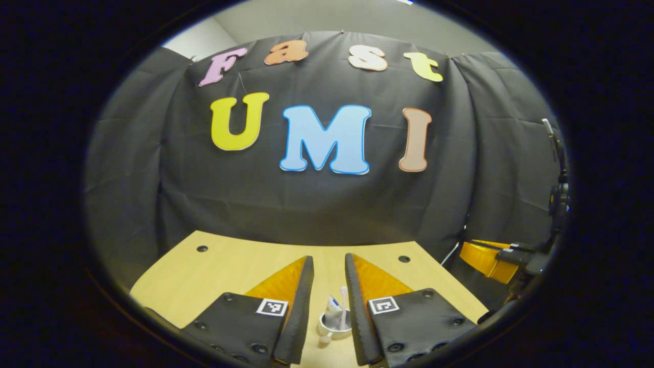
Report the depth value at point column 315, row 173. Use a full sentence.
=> In camera coordinates, point column 315, row 173 has a depth of 604 mm.
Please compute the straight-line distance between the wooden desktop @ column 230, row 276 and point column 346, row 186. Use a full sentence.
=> As the crow flies, the wooden desktop @ column 230, row 276 to point column 346, row 186 is 554 mm.
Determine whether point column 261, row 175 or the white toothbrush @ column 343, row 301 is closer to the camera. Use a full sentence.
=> Point column 261, row 175 and the white toothbrush @ column 343, row 301 differ in depth, and the closer of them is the white toothbrush @ column 343, row 301.
